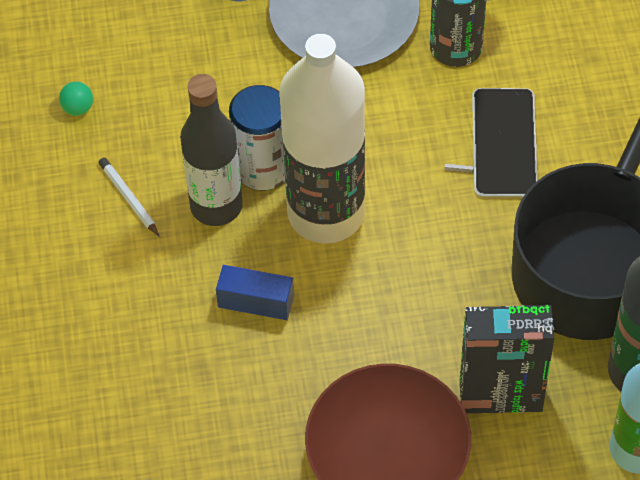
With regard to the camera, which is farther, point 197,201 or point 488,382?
point 197,201

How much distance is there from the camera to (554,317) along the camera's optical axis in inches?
86.87

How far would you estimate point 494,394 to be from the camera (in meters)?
2.147

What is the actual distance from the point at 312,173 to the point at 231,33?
340 millimetres

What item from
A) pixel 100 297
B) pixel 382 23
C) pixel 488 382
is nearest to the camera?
pixel 488 382

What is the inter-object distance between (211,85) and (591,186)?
1.460 feet

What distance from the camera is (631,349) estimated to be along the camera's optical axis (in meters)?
2.111

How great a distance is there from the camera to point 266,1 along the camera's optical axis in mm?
2475

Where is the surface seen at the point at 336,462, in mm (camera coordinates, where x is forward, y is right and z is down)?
(2150, 17, 233)

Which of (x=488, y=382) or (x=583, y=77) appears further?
(x=583, y=77)

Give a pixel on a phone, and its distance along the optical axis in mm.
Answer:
(504, 142), 2353 mm

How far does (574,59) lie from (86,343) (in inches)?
26.30

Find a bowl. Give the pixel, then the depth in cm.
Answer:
[388, 427], 217.5 cm

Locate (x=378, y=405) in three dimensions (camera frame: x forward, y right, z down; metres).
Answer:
(2.186, 0.062, 0.176)

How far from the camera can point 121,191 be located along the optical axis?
7.645 feet

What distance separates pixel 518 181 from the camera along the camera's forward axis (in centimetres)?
232.5

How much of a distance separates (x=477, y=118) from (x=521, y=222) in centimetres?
18.1

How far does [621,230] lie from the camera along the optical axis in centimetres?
229.4

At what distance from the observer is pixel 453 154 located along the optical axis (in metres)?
2.356
